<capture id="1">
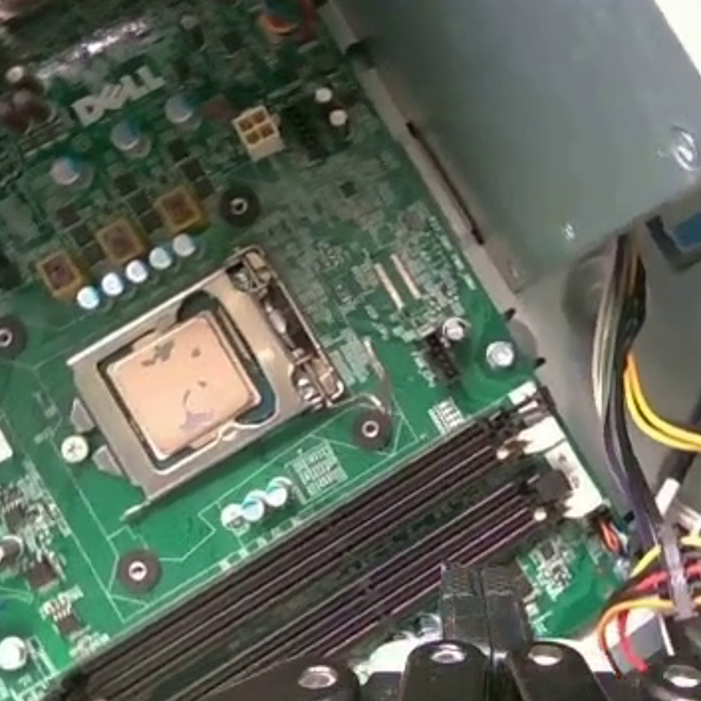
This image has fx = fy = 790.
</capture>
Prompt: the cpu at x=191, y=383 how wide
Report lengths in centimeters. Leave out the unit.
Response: 3.3

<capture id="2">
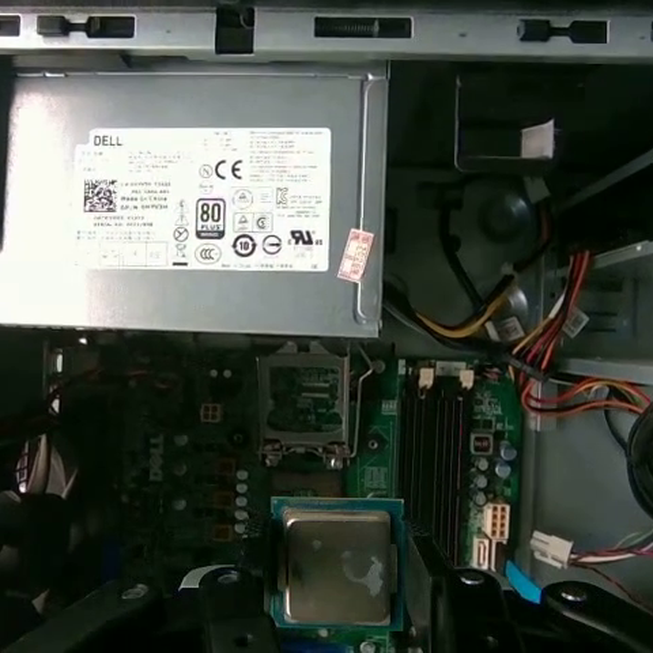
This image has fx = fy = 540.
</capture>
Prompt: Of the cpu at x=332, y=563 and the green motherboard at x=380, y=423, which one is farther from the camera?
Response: green motherboard

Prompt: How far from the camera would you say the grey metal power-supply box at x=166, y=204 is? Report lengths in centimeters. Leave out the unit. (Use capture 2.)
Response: 16.1

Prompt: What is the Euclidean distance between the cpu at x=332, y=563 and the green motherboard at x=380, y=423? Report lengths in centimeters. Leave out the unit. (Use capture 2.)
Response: 15.2

